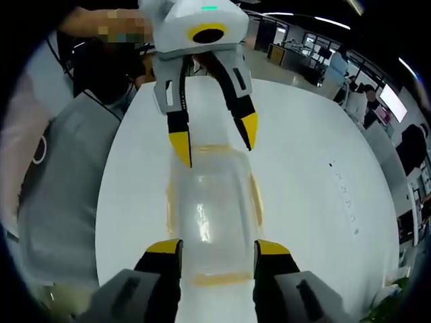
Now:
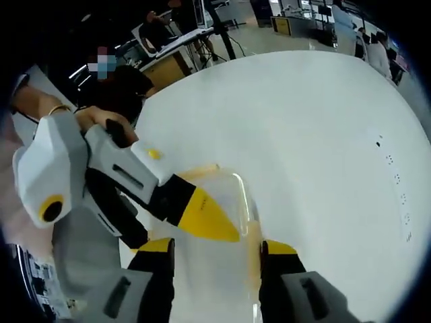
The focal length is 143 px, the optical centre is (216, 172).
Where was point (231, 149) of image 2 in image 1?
[225, 145]
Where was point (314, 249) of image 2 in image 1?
[285, 223]
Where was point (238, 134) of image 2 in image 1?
[231, 136]
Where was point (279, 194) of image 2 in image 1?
[259, 182]
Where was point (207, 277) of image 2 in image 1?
[203, 244]
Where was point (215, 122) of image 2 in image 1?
[213, 123]
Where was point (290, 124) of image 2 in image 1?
[269, 139]
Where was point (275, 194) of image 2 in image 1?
[257, 181]
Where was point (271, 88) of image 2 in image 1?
[258, 110]
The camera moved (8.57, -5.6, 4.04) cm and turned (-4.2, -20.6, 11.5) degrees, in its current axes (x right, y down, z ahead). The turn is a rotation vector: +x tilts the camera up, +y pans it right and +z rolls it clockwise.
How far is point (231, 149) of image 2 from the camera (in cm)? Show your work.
Match in image 1: (225, 145)
Lens distortion: small
With the camera's turn undone = (225, 145) rotated by (4.2, 20.6, -11.5) degrees = (273, 124)
Disparity in x = 273 - 231 = 42 px
Pixels from centre = 273 - 216 = 57 px
Depth = (focal length * move right - pixels from centre * move ahead) / disparity = (143 * 8.57 - 57 * 4.04) / 42 = (1225.51 - 230.28) / 42 = 995.23 / 42 = 23.7 cm
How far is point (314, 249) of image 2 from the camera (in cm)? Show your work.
Match in image 1: (285, 223)
Lens distortion: too large to triangulate
Depth ≈ 13.0 cm
